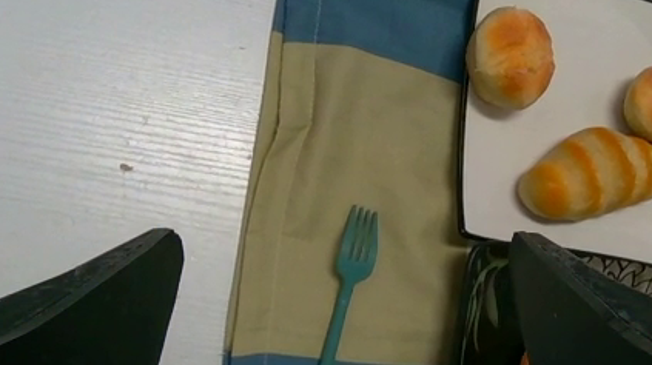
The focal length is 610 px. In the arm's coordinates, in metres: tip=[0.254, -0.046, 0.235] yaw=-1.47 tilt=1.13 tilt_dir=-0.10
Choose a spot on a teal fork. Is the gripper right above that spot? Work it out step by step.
Teal fork: at (361, 239)
Where the gripper would land: (212, 277)
Error right in the picture ≈ 0.090 m
Error up in the picture ≈ 0.025 m
Picture right, in the arm's axes = (cos(yaw), sin(yaw)) = (cos(-1.47), sin(-1.47)) = (0.101, -0.995)
Picture up, in the arm's axes = (-sin(yaw), cos(yaw)) = (0.995, 0.101)
Move = error right · picture right + error up · picture up = 0.090 · (0.101, -0.995) + 0.025 · (0.995, 0.101) = (0.034, -0.087) m
Goal = tip + move = (0.254, -0.046) + (0.034, -0.087) = (0.288, -0.133) m
Distance to move = √(0.034² + (-0.087)²) = 0.093 m
Lined up (within 0.02 m)? 0.093 ≥ 0.02, so no
